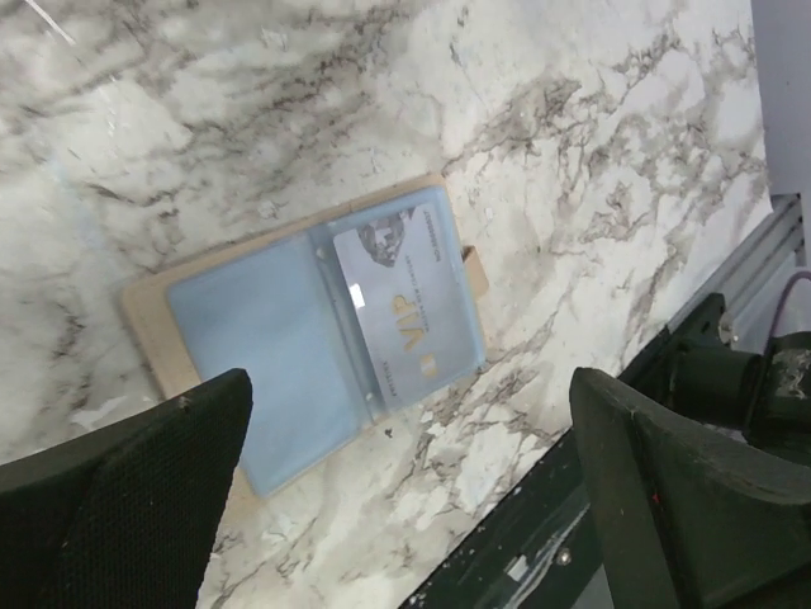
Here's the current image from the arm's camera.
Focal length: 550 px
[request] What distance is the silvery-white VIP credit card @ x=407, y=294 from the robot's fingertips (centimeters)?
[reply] Estimated at 11.4 centimeters.
